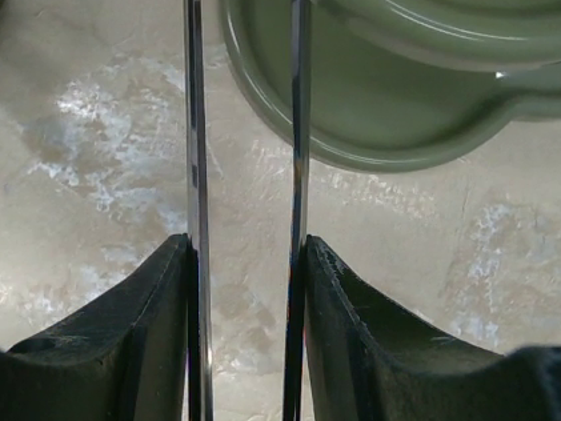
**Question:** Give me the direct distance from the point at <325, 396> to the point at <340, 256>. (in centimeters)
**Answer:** 16.4 cm

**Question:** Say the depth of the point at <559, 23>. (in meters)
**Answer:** 0.125 m

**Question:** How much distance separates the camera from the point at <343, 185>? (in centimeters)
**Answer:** 26.6 cm

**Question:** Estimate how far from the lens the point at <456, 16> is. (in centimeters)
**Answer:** 12.2 cm

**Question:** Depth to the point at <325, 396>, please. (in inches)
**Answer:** 4.3 in

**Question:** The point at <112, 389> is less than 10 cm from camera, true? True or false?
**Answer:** true

